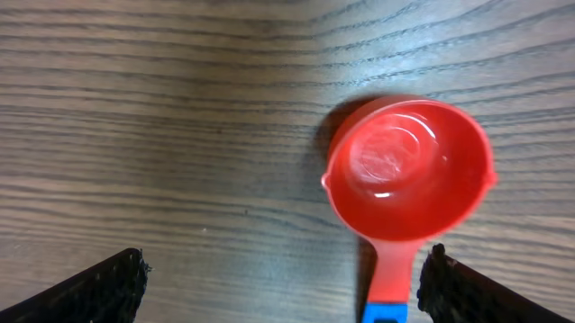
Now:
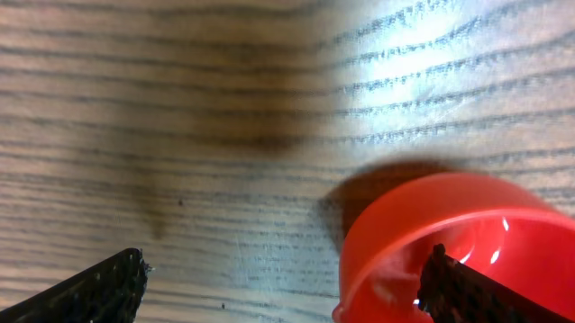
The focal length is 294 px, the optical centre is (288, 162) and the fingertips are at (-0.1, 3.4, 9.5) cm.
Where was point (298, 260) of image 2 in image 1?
[300, 174]
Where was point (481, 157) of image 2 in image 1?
[421, 95]
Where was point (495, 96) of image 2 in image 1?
[427, 53]
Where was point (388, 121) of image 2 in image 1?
[359, 71]
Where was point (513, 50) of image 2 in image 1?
[436, 23]
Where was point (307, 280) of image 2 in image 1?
[306, 189]
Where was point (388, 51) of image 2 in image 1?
[357, 24]
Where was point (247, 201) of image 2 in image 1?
[265, 129]
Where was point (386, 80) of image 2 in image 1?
[356, 43]
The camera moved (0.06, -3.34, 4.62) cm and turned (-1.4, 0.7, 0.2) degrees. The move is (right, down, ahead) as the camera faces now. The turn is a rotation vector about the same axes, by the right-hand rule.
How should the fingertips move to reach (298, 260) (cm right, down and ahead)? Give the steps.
In image 1: (300, 174)
Lens distortion: small
With the camera's turn undone = (300, 174) rotated by (1.4, -0.7, -0.2) degrees = (296, 167)
Disparity in y = 167 - 260 = -93 px
Pixels from centre = 167 - 162 = 5 px
Depth = (focal length × move down - pixels from centre × move ahead) / disparity = (294 × (-3.34) - 5 × 4.62) / (-93) = (-981.96 - 23.1) / (-93) = -1005.06 / (-93) = 10.8 cm
Right of the camera = (x - centre x) × depth / focal length = (298 - 288) × 10.8 / 294 = 0.4 cm
Down from the camera = (y - centre y) × depth / focal length = (260 - 162) × 10.8 / 294 = 3.6 cm
From the fingertips = (right, down, depth) - fingertips = (0.4, 3.6, 10.8) - (-0.1, 3.4, 9.5) = (0.5, 0.2, 1.3) cm
Between the fingers? maybe
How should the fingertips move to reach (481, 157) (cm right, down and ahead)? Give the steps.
In image 1: (421, 95)
Lens distortion: small
With the camera's turn undone = (421, 95) rotated by (1.4, -0.7, -0.2) degrees = (417, 87)
Disparity in y = 87 - 157 = -70 px
Pixels from centre = 87 - 162 = -75 px
Depth = (focal length × move down - pixels from centre × move ahead) / disparity = (294 × (-3.34) - (-75) × 4.62) / (-70) = (-981.96 - (-346.5)) / (-70) = -635.46 / (-70) = 9.1 cm
Right of the camera = (x - centre x) × depth / focal length = (481 - 288) × 9.1 / 294 = 6.0 cm
Down from the camera = (y - centre y) × depth / focal length = (157 - 162) × 9.1 / 294 = -0.2 cm
From the fingertips = (right, down, depth) - fingertips = (6.0, -0.2, 9.1) - (-0.1, 3.4, 9.5) = (6.1, -3.6, -0.4) cm
Between the fingers? no
